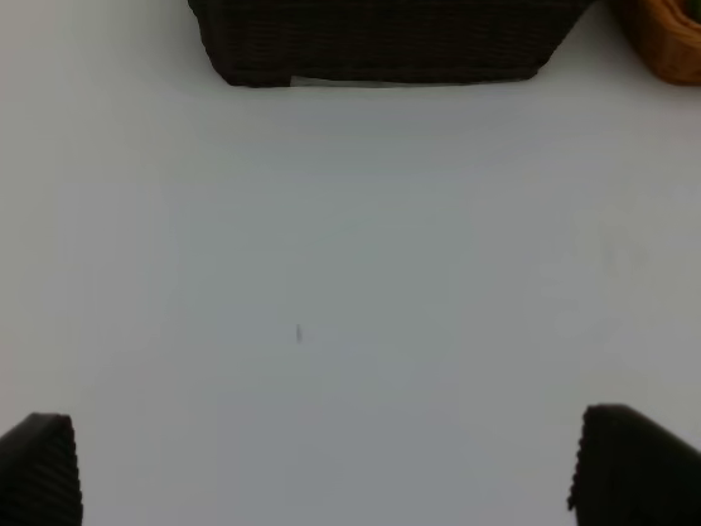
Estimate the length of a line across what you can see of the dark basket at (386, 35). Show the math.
Real size ≈ 25.1 cm
Opposite edges: (194, 14), (581, 14)
Size in pixels = 581 − 194 = 387 px
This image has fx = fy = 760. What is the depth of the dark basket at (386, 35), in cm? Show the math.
Distance = focal length × real size / size in pixels = 760 × 25.1 / 387 = 49.3 cm
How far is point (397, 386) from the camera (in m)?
0.408
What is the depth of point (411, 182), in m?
0.509
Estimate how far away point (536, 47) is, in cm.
53.4
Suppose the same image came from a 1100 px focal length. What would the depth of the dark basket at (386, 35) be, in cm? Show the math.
Distance = focal length × real size / size in pixels = 1100 × 25.1 / 387 = 71.3 cm
